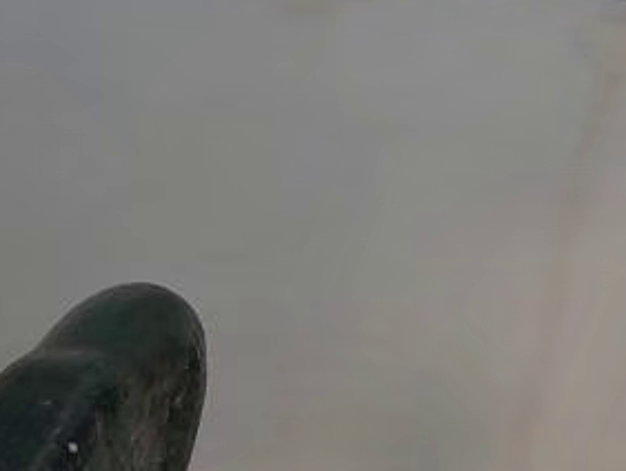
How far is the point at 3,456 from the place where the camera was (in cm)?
6.8

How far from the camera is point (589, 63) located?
634 mm

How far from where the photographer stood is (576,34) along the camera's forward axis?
24.45 inches

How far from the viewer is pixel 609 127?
664 millimetres

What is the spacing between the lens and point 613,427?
0.800 meters

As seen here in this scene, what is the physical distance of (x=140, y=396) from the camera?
83 millimetres

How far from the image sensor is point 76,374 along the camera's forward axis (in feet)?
0.256
